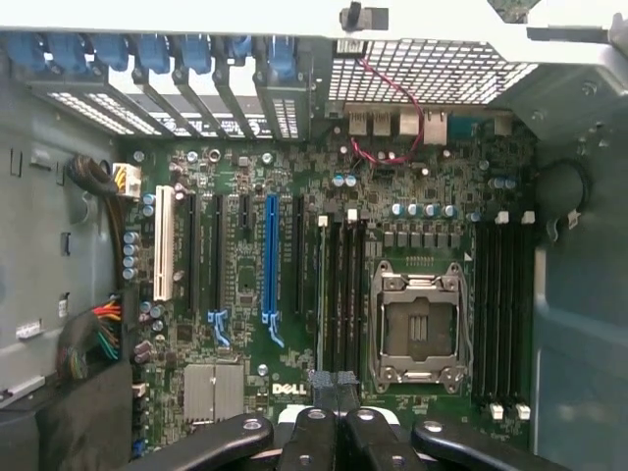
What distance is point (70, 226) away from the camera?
24.8 cm

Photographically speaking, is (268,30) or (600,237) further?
(600,237)

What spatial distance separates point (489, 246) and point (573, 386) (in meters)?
0.111

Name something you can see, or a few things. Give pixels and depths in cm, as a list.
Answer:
- ram (322, 285): 30.0 cm
- empty socket (415, 324): 30.3 cm

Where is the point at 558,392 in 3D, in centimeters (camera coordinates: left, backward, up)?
(-17.7, -27.5, -11.0)

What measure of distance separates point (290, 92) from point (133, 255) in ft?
0.601

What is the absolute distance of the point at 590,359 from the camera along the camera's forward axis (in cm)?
24.6

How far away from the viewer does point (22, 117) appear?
0.203 metres

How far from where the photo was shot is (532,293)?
0.307 meters

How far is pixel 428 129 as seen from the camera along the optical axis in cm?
27.7

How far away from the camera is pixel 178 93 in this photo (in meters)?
0.211

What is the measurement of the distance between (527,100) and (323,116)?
13.6 centimetres

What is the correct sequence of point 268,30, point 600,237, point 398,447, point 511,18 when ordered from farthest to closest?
point 511,18 → point 600,237 → point 268,30 → point 398,447

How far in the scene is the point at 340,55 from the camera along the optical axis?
0.575ft

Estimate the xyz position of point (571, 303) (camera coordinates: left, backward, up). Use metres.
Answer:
(-0.182, -0.269, -0.045)

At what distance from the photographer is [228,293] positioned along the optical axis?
30.4cm

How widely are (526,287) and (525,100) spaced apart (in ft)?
0.482

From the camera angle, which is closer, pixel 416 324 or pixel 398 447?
pixel 398 447
